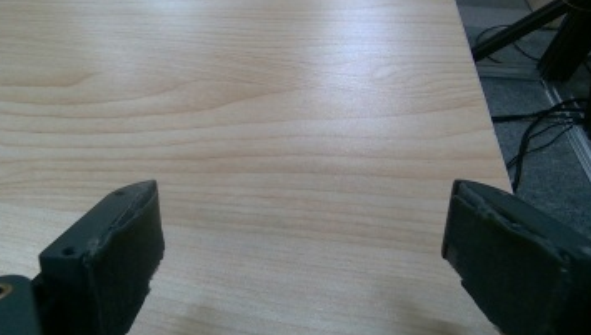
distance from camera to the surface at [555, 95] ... 1240 millimetres
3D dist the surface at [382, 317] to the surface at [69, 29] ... 245 millimetres
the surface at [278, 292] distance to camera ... 118 millimetres
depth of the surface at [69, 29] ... 224 millimetres
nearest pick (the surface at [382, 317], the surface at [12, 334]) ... the surface at [12, 334]
